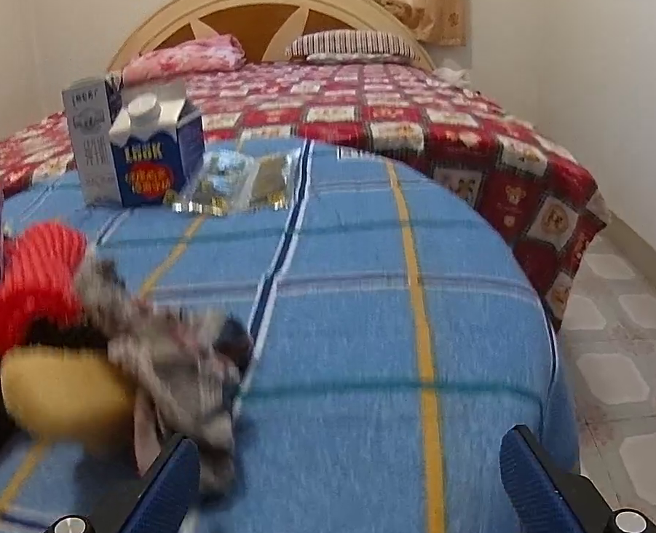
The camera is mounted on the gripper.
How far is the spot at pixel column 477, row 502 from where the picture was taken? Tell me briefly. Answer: Estimated at 12.2cm.
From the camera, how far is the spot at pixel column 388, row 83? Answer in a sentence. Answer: The depth is 121.6cm.
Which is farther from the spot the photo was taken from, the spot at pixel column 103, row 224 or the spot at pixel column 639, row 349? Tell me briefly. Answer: Looks like the spot at pixel column 639, row 349.
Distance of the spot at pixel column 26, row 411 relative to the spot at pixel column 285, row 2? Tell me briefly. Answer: Approximately 258.5cm.
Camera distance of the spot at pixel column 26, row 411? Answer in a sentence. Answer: I'd say 9.8cm.
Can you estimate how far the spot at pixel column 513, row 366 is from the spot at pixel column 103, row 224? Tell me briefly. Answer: Looks like 33.5cm.
